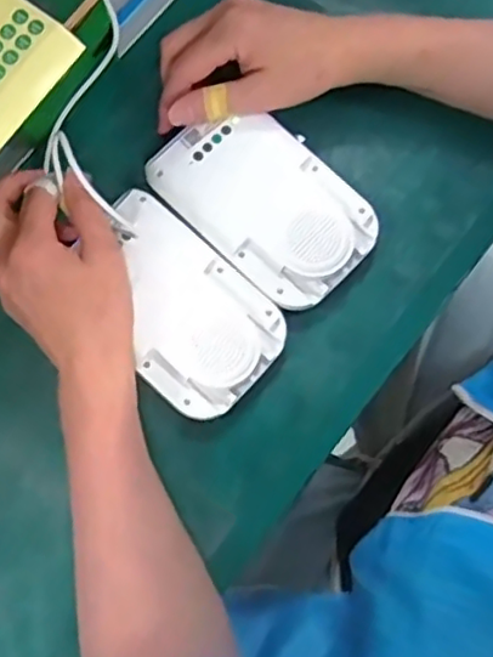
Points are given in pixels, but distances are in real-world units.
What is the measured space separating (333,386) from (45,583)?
23.0 cm

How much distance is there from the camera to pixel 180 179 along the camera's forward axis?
0.487m

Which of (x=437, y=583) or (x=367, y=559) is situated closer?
(x=437, y=583)

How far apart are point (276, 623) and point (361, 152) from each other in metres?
0.373

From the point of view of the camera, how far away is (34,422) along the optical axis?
0.474 meters

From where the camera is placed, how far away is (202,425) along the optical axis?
476 mm

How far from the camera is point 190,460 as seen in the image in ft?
1.566

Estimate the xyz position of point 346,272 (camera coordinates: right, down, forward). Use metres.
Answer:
(0.066, -0.038, 0.486)

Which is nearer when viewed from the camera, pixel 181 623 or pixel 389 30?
pixel 181 623

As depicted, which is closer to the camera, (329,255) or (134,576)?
(134,576)

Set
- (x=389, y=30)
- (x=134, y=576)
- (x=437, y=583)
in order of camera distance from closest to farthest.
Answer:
(x=437, y=583) < (x=134, y=576) < (x=389, y=30)

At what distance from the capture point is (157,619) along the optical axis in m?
0.401

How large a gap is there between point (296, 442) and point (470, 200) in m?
0.211

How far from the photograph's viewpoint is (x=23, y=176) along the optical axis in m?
0.465

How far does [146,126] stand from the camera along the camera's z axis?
51.9cm

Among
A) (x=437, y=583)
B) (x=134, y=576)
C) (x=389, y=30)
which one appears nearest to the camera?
(x=437, y=583)

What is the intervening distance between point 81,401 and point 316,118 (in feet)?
0.829

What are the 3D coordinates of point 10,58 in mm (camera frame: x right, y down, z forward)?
(-140, -160, 406)

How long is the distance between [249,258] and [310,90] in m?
0.120

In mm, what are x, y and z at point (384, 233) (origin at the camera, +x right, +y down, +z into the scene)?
(95, -67, 506)

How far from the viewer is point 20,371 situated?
47.5 centimetres

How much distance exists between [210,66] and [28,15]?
4.90 inches

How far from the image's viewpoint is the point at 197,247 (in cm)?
48.7
